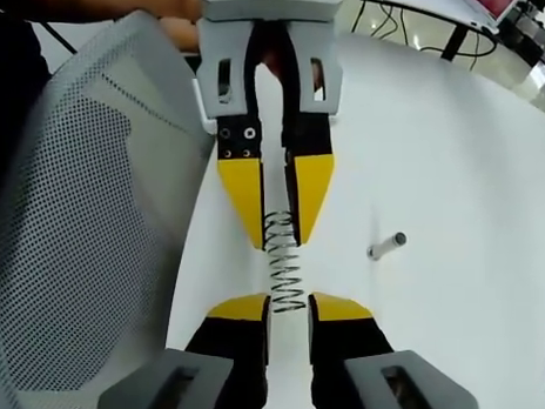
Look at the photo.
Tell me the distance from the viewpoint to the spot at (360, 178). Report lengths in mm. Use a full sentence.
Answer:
The spot at (360, 178) lies at roughly 266 mm from the camera.
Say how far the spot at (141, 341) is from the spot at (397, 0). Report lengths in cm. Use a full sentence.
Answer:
The direct distance between the spot at (141, 341) and the spot at (397, 0) works out to 53.5 cm.
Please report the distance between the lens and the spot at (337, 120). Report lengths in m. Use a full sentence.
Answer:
Relative to the camera, the spot at (337, 120) sits at a depth of 0.299 m.
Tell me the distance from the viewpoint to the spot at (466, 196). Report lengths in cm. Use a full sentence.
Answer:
Relative to the camera, the spot at (466, 196) sits at a depth of 25.6 cm.
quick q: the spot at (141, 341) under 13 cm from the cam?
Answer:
no
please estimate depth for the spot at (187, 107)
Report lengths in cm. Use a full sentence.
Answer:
The spot at (187, 107) lies at roughly 25.5 cm from the camera.
